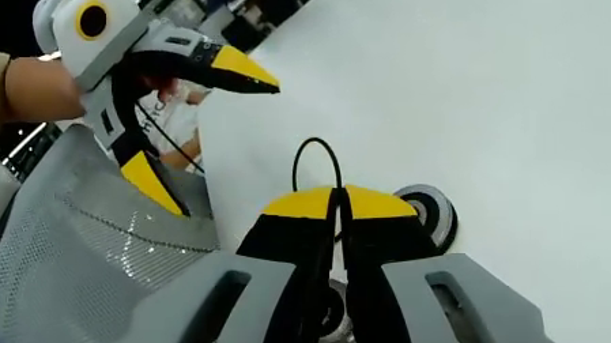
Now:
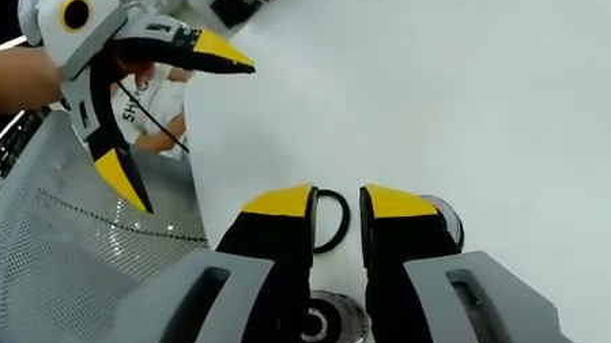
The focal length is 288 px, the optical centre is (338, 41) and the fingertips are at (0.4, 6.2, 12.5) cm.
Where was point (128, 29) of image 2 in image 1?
[148, 40]
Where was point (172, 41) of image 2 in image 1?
[191, 56]
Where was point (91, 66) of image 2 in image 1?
[112, 75]
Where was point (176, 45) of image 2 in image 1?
[195, 60]
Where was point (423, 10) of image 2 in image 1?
[421, 23]
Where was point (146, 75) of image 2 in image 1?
[167, 92]
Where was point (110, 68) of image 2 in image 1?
[132, 80]
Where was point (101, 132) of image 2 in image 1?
[127, 136]
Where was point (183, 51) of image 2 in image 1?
[201, 66]
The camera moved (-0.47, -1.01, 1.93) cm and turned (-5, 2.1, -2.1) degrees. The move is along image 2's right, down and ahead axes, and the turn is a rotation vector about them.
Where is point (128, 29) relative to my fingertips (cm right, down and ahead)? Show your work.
In image 1: (148, 40)
Lens distortion: too large to triangulate
Depth ≈ 19.2 cm
Right of the camera ≈ -17.4 cm
Down from the camera ≈ -1.1 cm
Offset = (right, down, depth) − fingertips = (-17.4, -1.1, 19.2) − (0.4, 6.2, 12.5) = (-17.8, -7.3, 6.7) cm
Would closing now pinch that exact spot? no
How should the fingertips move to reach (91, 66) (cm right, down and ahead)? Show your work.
In image 1: (112, 75)
Lens distortion: too large to triangulate
Depth ≈ 16.5 cm
Right of the camera ≈ -19.5 cm
Down from the camera ≈ 1.9 cm
Offset = (right, down, depth) − fingertips = (-19.5, 1.9, 16.5) − (0.4, 6.2, 12.5) = (-19.9, -4.3, 4.0) cm
Would closing now pinch that exact spot? no
